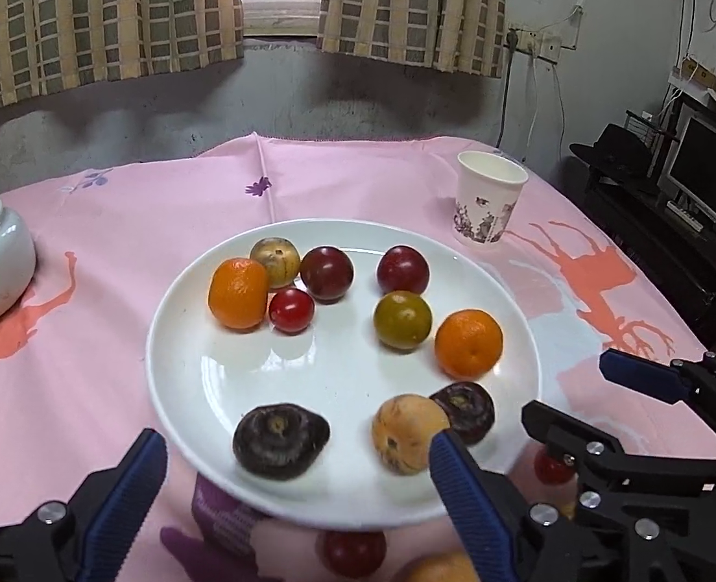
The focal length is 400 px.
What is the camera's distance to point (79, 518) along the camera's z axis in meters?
0.06

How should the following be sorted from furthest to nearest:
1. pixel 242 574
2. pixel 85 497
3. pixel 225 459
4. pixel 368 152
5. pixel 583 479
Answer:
pixel 368 152 → pixel 225 459 → pixel 242 574 → pixel 583 479 → pixel 85 497

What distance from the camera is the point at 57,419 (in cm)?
18.3

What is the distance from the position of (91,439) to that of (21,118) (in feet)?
3.01

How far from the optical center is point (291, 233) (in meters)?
0.33

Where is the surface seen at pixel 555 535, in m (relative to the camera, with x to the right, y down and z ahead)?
(0.045, 0.050, 0.066)

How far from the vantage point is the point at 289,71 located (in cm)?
82.9

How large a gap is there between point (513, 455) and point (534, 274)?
0.22m

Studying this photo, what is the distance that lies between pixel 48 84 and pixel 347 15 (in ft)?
2.05

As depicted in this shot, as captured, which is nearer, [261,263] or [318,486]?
[318,486]

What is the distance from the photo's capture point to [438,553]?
173 mm

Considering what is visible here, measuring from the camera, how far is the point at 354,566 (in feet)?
0.49

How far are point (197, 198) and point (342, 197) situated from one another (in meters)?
0.15

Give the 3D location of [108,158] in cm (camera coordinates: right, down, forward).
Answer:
(-58.2, -33.6, 78.6)

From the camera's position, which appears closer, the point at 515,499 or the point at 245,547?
the point at 515,499

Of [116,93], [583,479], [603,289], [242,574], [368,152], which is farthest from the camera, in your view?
[116,93]

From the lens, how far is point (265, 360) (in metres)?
0.25

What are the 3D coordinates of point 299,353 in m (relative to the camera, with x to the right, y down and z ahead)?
(-0.038, 0.041, 0.261)

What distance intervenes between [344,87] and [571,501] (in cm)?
95.2

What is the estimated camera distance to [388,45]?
2.433 feet

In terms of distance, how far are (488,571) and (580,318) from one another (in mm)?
307

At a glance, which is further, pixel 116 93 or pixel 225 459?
pixel 116 93

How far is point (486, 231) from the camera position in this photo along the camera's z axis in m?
0.38
